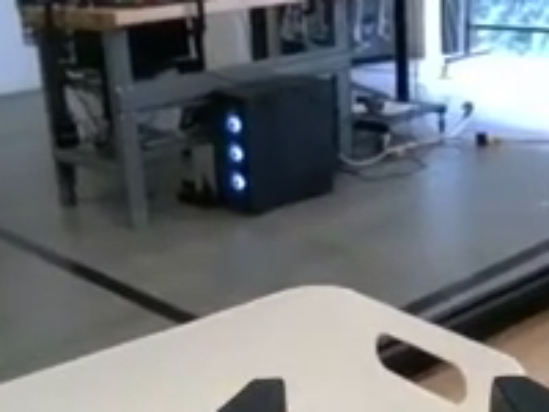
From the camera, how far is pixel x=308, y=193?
3.702 metres
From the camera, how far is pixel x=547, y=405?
0.094 metres
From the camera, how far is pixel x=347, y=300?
0.416 metres
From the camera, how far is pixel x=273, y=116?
3.525 metres
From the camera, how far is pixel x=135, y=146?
3.399 metres
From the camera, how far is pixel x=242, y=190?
3.541 metres
